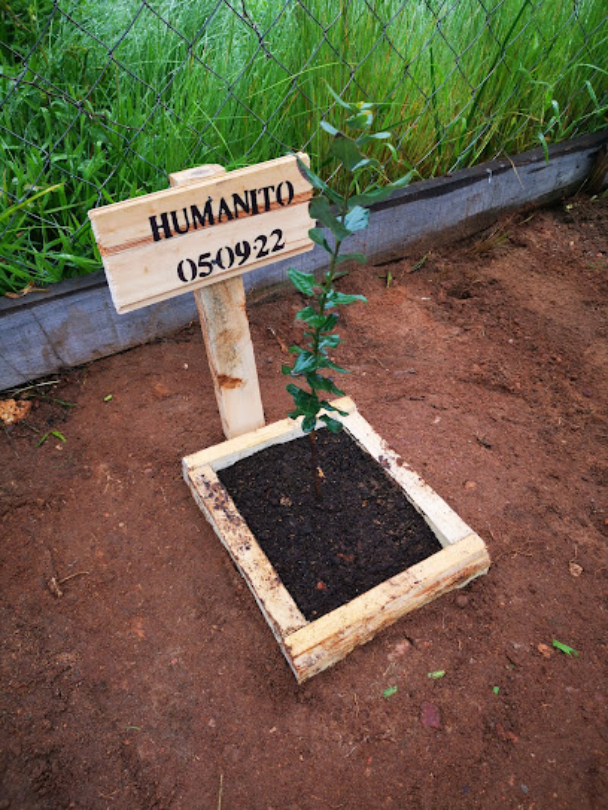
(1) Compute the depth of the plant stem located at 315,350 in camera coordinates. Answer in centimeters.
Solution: The plant stem located at 315,350 sits about 99.9 centimeters away.
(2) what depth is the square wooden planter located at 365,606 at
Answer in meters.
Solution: It's 1.027 meters away.
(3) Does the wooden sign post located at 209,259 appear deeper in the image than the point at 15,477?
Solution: no
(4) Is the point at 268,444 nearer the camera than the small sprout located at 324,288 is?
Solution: no
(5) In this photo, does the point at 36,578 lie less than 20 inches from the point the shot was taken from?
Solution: no
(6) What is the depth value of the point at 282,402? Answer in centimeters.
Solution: The point at 282,402 sits about 138.2 centimeters away.
